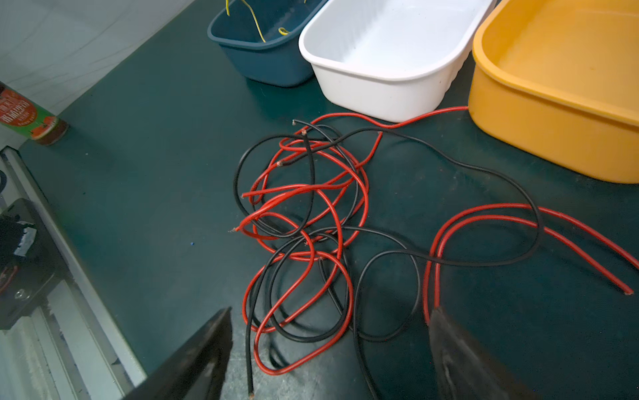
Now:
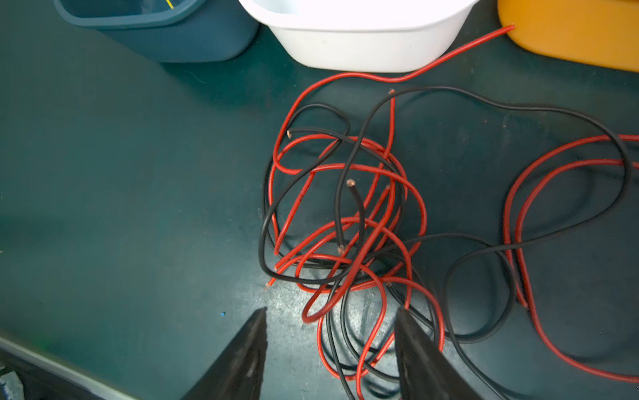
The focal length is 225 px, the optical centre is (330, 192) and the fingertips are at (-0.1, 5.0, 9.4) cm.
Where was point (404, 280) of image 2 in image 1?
[332, 258]
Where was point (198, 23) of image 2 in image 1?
[276, 54]
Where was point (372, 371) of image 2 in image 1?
[279, 330]
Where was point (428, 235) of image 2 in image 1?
[365, 229]
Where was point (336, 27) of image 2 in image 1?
[344, 70]
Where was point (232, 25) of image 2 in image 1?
[297, 62]
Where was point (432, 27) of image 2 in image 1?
[405, 84]
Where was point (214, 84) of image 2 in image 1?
[271, 100]
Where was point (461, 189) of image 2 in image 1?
[406, 210]
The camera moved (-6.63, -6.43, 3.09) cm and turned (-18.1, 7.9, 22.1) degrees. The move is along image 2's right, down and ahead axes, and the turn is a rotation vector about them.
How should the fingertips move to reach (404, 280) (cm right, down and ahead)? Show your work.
Same point in image 1: (332, 258)
Lens distortion: small
Corrected for the turn = (332, 258) rotated by (18.1, -7.9, -22.1) degrees = (312, 187)
Disparity in y = 187 - 280 = -93 px
Pixels from centre = 187 - 192 = -5 px
Depth = (focal length × move down - pixels from centre × move ahead) / disparity = (225 × (-6.43) - (-5) × 3.09) / (-93) = (-1446.75 - (-15.45)) / (-93) = -1431.3 / (-93) = 15.4 cm
Right of the camera ≈ 5.1 cm
Down from the camera ≈ 5.6 cm
Offset = (right, down, depth) - fingertips = (5.1, 5.6, 15.4) - (-0.1, 5.0, 9.4) = (5.2, 0.6, 6.0) cm
Would the fingertips close on that exact spot? no
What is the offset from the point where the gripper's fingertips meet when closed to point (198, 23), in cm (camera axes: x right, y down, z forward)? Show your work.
Same point in image 1: (276, 54)
Lens distortion: small, but non-square pixels can throw off triangulation
Depth ≈ 16.2 cm
Right of the camera ≈ -9.6 cm
Down from the camera ≈ -11.5 cm
Offset = (right, down, depth) - fingertips = (-9.6, -11.5, 16.2) - (-0.1, 5.0, 9.4) = (-9.5, -16.5, 6.8) cm
Would the fingertips close on that exact spot? no
